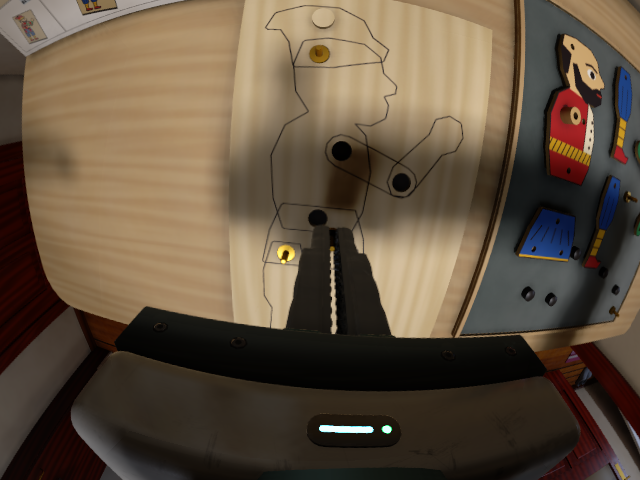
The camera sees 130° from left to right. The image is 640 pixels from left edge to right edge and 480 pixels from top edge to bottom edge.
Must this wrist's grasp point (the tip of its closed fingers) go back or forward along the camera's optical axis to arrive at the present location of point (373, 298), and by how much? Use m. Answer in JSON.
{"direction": "back", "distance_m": 0.091}

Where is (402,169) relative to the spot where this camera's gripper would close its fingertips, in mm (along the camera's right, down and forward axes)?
(61, -61, 18)

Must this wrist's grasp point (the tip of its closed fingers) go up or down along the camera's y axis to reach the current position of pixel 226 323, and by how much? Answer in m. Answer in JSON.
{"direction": "down", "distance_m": 0.023}

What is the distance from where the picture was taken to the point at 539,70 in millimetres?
187

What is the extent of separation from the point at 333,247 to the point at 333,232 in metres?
0.018

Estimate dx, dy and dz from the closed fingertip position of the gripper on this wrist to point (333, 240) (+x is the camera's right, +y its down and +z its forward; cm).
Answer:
(0.1, -0.1, -0.6)

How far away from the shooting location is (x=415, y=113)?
208 mm

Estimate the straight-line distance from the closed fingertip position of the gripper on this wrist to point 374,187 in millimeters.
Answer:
64

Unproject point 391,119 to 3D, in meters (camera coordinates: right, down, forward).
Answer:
(0.058, -0.098, 0.211)

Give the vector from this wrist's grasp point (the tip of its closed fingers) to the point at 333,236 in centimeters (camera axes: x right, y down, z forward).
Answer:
(0.2, -0.4, 0.2)

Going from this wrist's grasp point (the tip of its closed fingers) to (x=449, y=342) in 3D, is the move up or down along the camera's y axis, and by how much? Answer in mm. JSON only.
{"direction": "down", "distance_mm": 30}

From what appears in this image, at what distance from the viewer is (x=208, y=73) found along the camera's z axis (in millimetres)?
210

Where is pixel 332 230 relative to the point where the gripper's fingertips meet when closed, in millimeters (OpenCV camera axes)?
(1, -8, 1)

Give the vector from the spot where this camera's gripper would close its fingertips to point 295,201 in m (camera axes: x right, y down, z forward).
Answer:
(-0.029, -0.034, 0.031)

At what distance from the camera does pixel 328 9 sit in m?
0.172

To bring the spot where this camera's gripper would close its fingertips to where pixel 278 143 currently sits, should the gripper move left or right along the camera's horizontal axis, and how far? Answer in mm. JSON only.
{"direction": "left", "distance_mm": 43}

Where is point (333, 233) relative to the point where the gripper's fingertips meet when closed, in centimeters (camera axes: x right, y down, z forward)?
(0.2, -0.6, 0.1)

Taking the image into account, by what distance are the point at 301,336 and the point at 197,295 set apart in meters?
0.262

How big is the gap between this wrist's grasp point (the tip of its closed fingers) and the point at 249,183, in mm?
89
